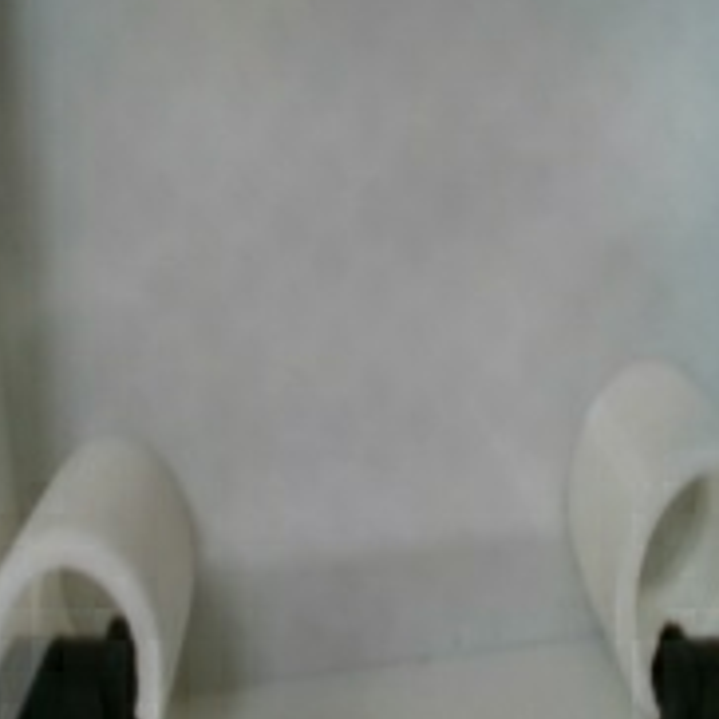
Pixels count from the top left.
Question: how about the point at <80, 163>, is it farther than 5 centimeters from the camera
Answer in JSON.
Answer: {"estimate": true}

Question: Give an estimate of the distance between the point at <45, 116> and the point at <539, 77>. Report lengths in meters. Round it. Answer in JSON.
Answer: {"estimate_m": 0.10}

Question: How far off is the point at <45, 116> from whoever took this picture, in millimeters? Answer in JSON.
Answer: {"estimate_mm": 120}

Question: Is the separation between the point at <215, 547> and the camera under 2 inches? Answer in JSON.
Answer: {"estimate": false}

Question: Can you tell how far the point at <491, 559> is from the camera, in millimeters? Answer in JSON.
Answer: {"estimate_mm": 141}

